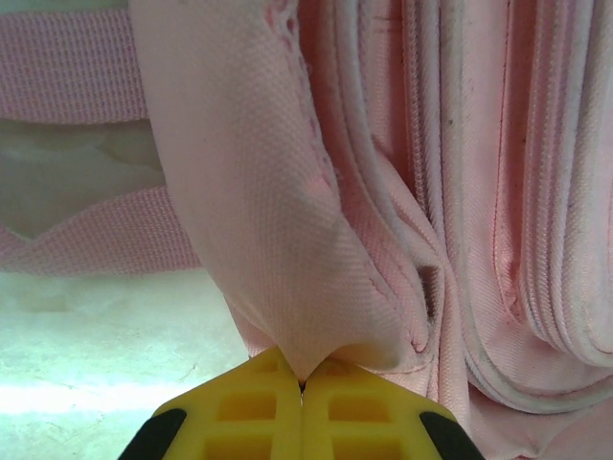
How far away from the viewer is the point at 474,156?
113mm

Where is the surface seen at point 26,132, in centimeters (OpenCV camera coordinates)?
(-6.5, -2.4, 8.8)

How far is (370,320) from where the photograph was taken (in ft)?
0.246

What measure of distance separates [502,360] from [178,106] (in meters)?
0.140

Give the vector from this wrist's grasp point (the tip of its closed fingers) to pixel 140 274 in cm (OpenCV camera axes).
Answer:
(-4.7, -2.2, 1.4)

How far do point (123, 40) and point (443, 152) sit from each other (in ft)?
0.293

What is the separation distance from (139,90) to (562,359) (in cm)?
17.9

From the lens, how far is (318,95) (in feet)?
0.273

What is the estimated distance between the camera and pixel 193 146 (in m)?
0.072

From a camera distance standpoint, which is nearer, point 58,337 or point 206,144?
point 206,144

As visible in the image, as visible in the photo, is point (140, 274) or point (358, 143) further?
point (140, 274)

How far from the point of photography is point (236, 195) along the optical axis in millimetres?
70

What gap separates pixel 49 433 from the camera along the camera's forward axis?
0.352 ft

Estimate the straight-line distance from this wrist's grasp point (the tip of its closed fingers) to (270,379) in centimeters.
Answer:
2.1

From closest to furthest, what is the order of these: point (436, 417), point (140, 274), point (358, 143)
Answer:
point (436, 417) < point (358, 143) < point (140, 274)

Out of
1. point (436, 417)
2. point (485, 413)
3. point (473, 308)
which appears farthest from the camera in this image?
point (485, 413)

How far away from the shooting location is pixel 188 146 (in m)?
0.073

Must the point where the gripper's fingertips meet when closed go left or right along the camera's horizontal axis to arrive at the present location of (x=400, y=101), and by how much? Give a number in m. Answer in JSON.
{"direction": "right", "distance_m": 0.027}

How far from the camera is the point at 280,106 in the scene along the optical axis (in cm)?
6.2

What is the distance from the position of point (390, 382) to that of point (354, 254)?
2.6cm

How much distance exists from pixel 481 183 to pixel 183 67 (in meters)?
0.094

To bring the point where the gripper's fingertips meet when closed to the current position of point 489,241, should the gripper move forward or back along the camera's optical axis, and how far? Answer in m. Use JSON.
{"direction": "forward", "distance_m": 0.032}

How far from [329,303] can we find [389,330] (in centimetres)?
1.6

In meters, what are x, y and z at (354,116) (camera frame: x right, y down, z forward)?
(0.012, -0.026, 0.085)

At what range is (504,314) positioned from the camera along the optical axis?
0.442ft

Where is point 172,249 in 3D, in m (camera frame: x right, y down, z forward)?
(-0.037, 0.005, 0.109)

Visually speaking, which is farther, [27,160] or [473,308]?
[473,308]
